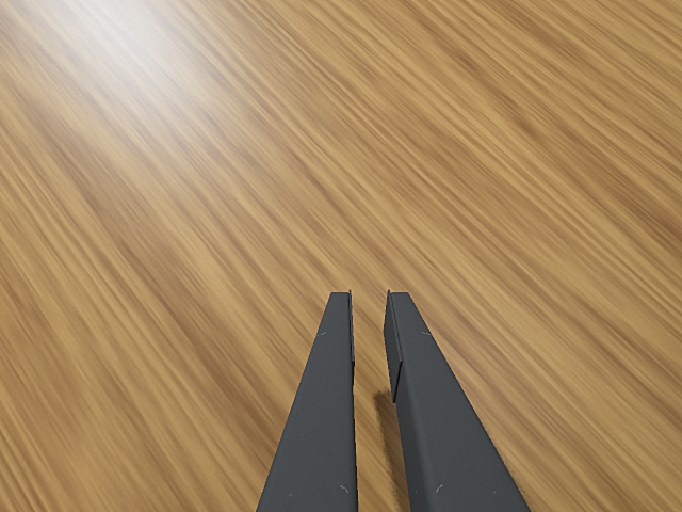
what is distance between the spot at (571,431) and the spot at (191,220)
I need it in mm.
~148 mm.
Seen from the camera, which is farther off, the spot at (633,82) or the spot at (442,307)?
The spot at (633,82).
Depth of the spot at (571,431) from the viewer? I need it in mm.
~122 mm.
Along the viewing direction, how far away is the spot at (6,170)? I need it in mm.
~148 mm.
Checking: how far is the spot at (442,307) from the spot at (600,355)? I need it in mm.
~54 mm.
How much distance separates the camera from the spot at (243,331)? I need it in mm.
~131 mm.
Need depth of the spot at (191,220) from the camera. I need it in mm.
~142 mm.
